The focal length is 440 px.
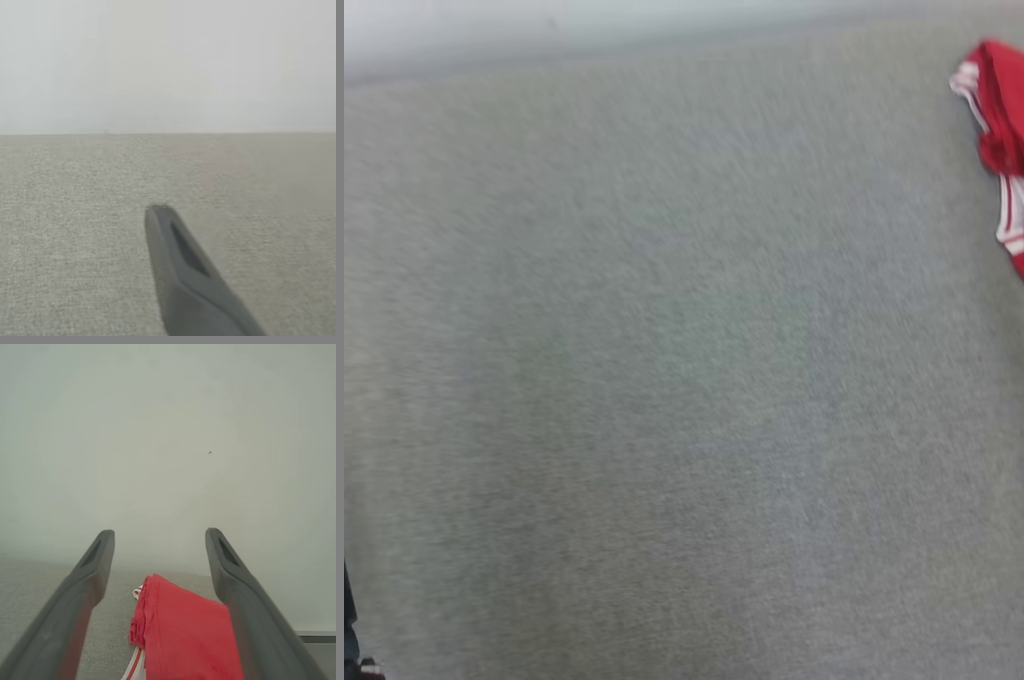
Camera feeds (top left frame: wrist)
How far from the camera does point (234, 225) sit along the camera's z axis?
0.280m

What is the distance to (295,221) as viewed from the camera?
0.296m

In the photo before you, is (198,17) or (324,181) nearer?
(324,181)

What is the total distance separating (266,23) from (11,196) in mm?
429

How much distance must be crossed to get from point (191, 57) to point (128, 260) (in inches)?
15.39

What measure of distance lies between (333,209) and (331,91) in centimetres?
37.7

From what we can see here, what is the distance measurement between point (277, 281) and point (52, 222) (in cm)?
12.6

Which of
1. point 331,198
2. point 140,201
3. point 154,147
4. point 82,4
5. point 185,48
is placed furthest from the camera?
point 185,48

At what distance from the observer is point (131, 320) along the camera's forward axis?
0.197m

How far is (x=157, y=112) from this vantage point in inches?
23.26

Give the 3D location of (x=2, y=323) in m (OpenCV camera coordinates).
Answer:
(-0.072, 0.070, 0.178)

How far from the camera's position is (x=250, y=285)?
23.3 centimetres

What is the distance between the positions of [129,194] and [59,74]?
0.289 m

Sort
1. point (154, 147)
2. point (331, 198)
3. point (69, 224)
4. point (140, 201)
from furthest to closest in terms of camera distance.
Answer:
point (154, 147) → point (331, 198) → point (140, 201) → point (69, 224)

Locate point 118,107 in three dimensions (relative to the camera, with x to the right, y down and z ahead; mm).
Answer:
(-64, -78, 570)

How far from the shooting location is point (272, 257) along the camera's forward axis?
0.257 meters

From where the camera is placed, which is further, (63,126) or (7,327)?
(63,126)

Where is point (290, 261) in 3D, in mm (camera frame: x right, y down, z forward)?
(65, 52, 258)

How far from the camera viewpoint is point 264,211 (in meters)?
0.302

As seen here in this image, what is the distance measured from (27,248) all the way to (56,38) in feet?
1.145

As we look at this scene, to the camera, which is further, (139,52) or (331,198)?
(139,52)

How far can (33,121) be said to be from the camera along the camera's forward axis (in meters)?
0.537

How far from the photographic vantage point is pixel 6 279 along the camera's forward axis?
0.662 ft
